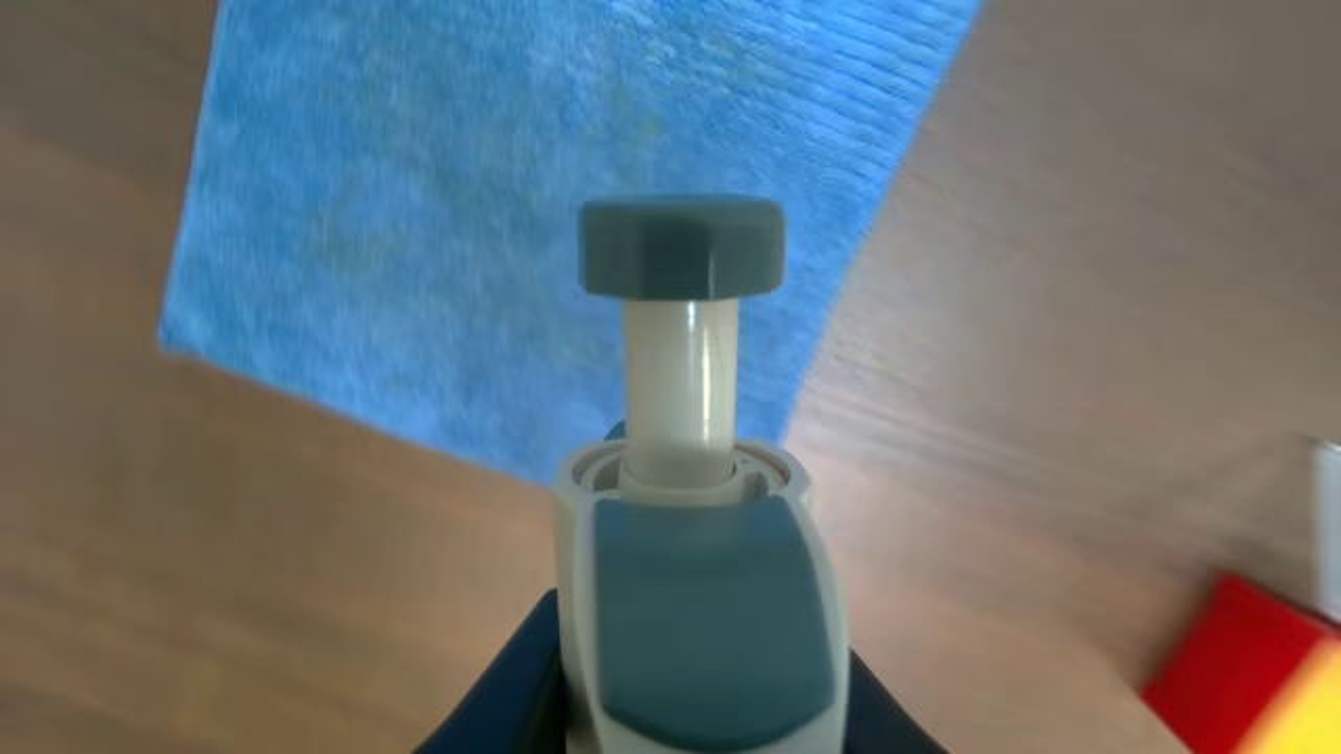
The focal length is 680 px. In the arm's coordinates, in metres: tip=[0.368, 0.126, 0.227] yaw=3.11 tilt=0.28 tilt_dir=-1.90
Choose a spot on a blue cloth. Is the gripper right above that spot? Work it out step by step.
Blue cloth: at (422, 124)
Spot straight below the gripper: (650, 356)
Gap right in the image: about -0.100 m
Gap up in the image: about 0.105 m
Image right, in the arm's axes = (cos(yaw), sin(yaw)) = (cos(3.11), sin(3.11)) = (-1.000, 0.032)
Image up, in the arm's axes = (-sin(yaw), cos(yaw)) = (-0.032, -1.000)
Move = gap right * image right + gap up * image up = -0.100 * (-1.000, 0.032) + 0.105 * (-0.032, -1.000) = (0.097, -0.108) m
Goal = tip + move = (0.368, 0.126) + (0.097, -0.108) = (0.465, 0.018) m
Distance to move = sqrt(0.097^2 + (-0.108)^2) = 0.145 m
Lined up (within 0.02 m)? 0.145 >= 0.02, so no
